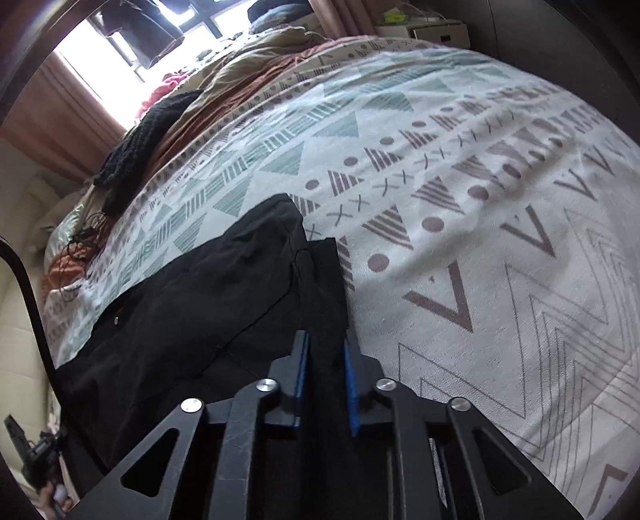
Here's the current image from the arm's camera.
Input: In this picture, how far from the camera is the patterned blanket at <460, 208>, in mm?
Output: about 142 millimetres
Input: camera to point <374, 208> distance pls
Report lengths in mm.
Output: about 177 millimetres
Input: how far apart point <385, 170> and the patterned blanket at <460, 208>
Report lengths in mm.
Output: about 78 millimetres
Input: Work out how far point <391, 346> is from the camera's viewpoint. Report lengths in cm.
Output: about 12.6 centimetres
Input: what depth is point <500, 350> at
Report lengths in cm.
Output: about 9.8 centimetres
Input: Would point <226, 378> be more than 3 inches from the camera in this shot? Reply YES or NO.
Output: YES
